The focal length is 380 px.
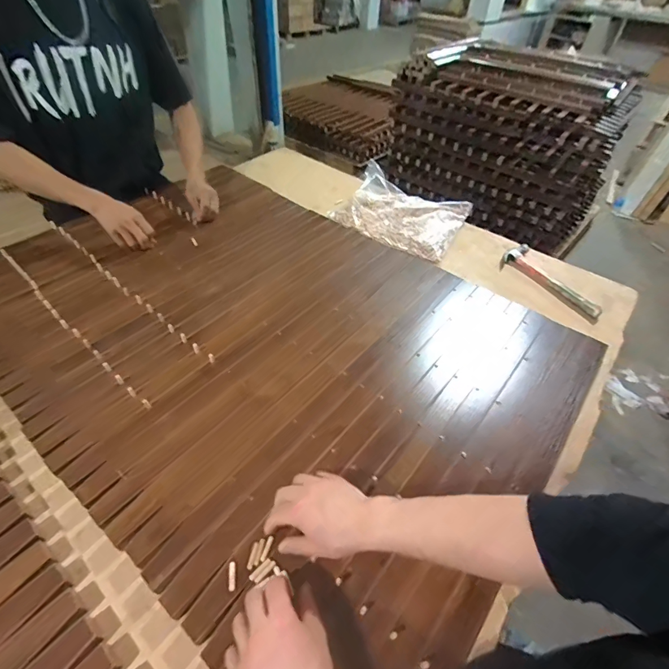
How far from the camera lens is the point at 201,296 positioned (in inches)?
31.37

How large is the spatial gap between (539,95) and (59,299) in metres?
2.073

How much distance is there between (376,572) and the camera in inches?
18.14

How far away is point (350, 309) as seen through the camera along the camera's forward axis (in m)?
0.779

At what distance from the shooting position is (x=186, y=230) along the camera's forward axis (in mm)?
940

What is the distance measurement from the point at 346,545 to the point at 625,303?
0.832 meters

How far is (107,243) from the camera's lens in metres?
0.870

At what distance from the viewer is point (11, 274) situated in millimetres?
802

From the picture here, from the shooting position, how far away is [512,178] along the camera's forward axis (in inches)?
75.49

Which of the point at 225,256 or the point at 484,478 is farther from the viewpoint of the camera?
the point at 225,256

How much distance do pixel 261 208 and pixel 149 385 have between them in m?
0.602

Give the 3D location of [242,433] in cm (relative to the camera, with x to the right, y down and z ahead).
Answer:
(-14.6, 15.7, 59.9)

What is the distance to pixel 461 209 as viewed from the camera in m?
1.038

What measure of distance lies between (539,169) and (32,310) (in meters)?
2.129

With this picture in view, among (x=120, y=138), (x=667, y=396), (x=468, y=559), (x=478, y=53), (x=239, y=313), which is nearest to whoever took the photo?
(x=468, y=559)

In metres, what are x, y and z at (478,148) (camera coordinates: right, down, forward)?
(0.728, -0.940, 1.903)

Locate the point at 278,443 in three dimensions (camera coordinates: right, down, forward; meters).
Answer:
(-0.087, 0.171, 0.586)

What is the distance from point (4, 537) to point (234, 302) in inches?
20.90

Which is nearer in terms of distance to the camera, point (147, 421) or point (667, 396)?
point (147, 421)

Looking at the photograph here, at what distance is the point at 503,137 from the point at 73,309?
197.7 cm

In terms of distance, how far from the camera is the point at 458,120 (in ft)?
6.395

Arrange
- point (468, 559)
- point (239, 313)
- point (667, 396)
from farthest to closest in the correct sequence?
point (667, 396)
point (239, 313)
point (468, 559)
